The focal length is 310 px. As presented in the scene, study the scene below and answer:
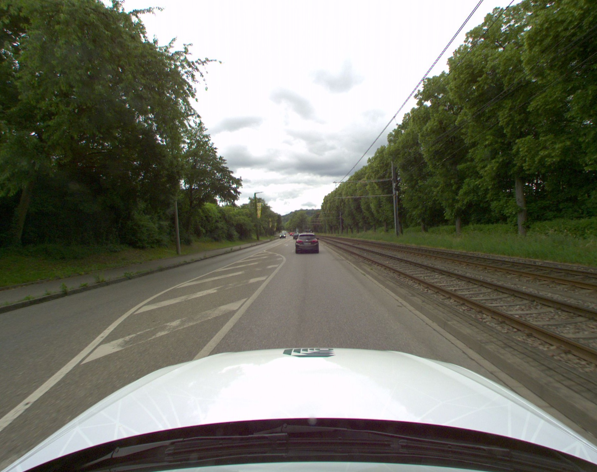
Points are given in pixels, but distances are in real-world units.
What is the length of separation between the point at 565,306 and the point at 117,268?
1726cm

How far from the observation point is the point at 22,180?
12.4 meters

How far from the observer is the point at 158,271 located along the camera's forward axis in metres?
15.4

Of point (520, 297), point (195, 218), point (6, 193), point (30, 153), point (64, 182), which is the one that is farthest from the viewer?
point (195, 218)

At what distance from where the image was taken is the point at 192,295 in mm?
8097

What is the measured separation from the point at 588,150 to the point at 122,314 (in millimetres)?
18869

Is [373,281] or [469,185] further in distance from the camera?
[469,185]

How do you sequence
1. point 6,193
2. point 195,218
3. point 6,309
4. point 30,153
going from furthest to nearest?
point 195,218 > point 6,193 > point 30,153 > point 6,309

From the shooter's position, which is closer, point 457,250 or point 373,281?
point 373,281

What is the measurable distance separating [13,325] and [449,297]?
908 cm

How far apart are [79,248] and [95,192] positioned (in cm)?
325

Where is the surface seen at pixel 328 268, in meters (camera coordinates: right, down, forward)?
(1.28, 1.36, 12.92)

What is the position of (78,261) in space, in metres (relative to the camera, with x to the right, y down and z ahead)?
(-11.06, 1.24, 15.71)

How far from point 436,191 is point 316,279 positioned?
21538 mm

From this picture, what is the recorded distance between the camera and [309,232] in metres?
24.1

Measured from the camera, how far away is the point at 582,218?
1551 centimetres

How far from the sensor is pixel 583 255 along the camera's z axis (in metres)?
10.5

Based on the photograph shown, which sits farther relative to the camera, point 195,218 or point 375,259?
point 195,218

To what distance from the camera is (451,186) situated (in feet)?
88.0

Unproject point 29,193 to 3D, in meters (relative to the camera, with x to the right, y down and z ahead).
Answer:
(-11.86, -1.87, 13.80)

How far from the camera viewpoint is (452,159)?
85.2 ft

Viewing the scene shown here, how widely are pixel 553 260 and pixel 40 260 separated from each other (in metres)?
21.7

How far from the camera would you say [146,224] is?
23487 mm
